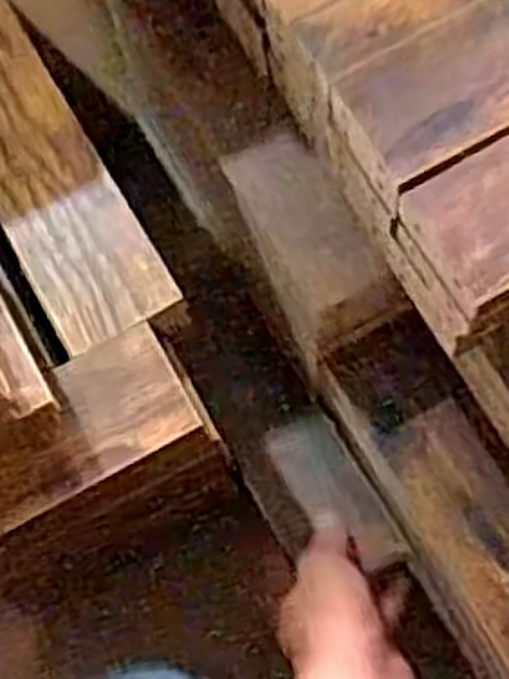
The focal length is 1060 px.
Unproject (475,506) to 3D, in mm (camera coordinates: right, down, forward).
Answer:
(116, 87, 548)

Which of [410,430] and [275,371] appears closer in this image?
[410,430]

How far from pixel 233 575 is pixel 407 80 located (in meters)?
0.29

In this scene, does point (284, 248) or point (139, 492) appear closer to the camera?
point (284, 248)

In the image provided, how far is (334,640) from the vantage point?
1.666 feet

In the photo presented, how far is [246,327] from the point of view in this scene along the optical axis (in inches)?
25.39

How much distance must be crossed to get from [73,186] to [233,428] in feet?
0.58

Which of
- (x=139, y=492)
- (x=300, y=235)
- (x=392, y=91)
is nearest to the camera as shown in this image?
(x=392, y=91)

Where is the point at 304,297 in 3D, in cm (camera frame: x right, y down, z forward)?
(2.6, -2.2, 55.3)

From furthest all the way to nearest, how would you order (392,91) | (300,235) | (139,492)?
(139,492)
(300,235)
(392,91)

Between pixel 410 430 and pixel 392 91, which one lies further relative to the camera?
pixel 410 430

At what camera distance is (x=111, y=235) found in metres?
0.53

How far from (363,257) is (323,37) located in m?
0.11

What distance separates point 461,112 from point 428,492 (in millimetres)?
199

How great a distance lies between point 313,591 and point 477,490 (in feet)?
0.33

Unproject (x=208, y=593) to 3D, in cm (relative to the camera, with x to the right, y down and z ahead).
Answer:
(-2.7, 14.8, 61.0)

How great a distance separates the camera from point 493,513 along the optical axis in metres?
0.55

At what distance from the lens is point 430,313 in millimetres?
511

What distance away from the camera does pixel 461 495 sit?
0.55 metres

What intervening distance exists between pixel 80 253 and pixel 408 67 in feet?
0.60

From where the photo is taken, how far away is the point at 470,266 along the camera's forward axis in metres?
0.45

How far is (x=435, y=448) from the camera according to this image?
1.833 ft

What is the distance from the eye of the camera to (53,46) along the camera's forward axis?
0.63 m
